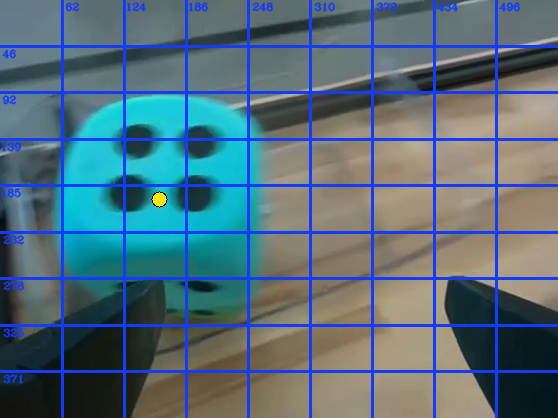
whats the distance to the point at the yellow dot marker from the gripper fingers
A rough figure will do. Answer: 0.08 meters
